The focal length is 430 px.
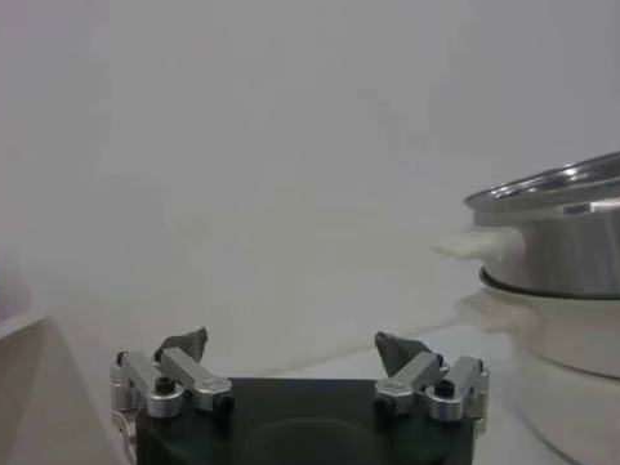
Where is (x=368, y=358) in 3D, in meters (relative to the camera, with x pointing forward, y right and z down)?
(0.653, 0.087, 0.192)

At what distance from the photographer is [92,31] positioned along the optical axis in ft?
2.021

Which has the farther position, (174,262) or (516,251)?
(174,262)

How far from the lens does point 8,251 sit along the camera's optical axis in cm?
64.6

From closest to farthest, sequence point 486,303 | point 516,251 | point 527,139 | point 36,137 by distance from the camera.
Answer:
1. point 516,251
2. point 486,303
3. point 36,137
4. point 527,139

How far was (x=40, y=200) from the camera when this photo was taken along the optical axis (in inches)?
25.19

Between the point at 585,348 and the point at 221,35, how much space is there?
1.953 feet

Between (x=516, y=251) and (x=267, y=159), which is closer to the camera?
(x=516, y=251)

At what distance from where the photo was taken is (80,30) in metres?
0.615

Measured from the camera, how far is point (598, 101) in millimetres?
694

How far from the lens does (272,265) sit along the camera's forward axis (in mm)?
681

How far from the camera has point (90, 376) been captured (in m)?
0.681

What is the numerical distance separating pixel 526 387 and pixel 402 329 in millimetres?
331

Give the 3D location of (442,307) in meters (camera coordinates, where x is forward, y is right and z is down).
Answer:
(0.710, 0.215, 0.122)

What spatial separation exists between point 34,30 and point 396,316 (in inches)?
28.39

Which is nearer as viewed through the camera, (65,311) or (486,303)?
(486,303)

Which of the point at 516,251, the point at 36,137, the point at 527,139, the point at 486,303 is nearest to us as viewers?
the point at 516,251

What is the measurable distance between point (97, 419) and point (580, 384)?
27.69 inches

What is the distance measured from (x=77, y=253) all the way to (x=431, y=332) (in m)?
0.582

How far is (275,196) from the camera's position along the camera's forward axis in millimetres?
668

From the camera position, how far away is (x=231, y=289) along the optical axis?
0.680 metres

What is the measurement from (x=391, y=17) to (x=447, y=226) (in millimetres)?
332

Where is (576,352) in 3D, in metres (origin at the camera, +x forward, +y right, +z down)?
(0.314, 0.189, 0.085)
